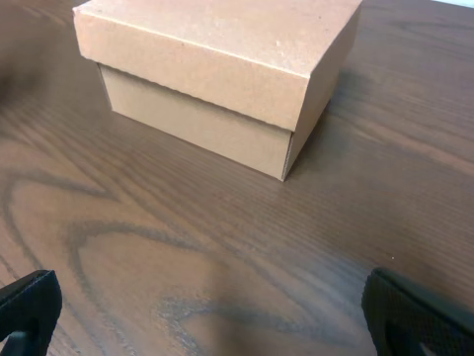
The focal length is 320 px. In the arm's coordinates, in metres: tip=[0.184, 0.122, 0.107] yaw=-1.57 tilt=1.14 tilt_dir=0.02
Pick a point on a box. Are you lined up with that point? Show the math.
Box: pixel (219, 67)
Going straight down, the gripper lands: below the picture
Offset right in the picture ≈ 0.005 m
Offset up in the picture ≈ 0.158 m
Picture right, in the arm's axes = (cos(yaw), sin(yaw)) = (cos(-1.57), sin(-1.57)) = (0.001, -1.000)
Picture up, in the arm's axes = (-sin(yaw), cos(yaw)) = (1.000, 0.001)
Move = offset right × picture right + offset up × picture up = 0.005 × (0.001, -1.000) + 0.158 × (1.000, 0.001) = (0.158, -0.005) m
Goal = tip + move = (0.184, 0.122) + (0.158, -0.005) = (0.342, 0.117) m
Length of the move = √(0.158² + (-0.005)²) = 0.158 m
Lined up (within 0.02 m)? 0.158 ≥ 0.02, so no
